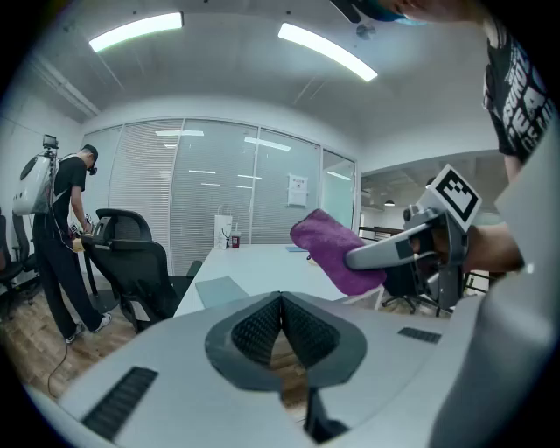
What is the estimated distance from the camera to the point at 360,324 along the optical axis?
4.9cm

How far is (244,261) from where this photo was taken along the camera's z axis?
2.670ft

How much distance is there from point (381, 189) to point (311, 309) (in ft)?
11.95

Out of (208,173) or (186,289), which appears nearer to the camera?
(186,289)

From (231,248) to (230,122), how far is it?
1.79 m

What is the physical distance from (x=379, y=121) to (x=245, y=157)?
9.309ft

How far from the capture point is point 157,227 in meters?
1.40

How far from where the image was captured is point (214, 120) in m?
1.49

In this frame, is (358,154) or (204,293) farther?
(358,154)

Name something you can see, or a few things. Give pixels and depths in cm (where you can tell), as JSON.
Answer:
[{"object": "person", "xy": [62, 235]}, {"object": "grey notebook", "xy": [220, 290], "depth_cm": 44.2}]

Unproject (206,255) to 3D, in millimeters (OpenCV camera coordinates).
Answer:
(-988, 401, 1639)

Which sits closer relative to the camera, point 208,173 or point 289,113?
point 208,173

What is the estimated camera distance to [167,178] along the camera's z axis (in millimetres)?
1398

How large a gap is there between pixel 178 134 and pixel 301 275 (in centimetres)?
228.2

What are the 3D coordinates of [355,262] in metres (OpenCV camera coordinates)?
(0.092, 0.045, 0.142)

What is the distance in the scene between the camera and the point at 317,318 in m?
0.06

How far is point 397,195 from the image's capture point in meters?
2.26

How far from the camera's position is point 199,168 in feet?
4.99
